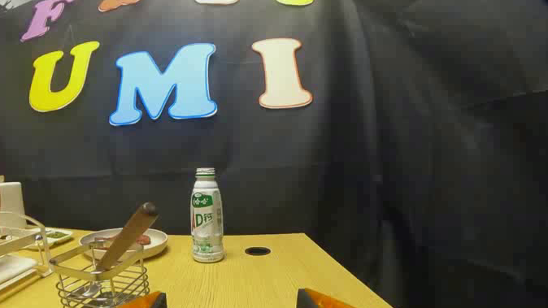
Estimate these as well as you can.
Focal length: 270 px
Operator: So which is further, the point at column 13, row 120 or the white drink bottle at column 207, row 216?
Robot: The more distant is the point at column 13, row 120.
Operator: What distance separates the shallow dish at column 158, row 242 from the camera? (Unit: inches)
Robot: Depth: 19.9 in.
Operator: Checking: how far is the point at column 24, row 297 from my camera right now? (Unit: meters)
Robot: 0.177 m from the camera.
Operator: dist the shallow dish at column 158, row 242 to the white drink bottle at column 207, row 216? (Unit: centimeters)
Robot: Roughly 15.7 cm.
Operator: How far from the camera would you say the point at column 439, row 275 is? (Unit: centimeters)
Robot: It's roughly 56.2 cm from the lens.
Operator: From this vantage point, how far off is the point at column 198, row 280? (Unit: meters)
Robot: 0.346 m, roughly.
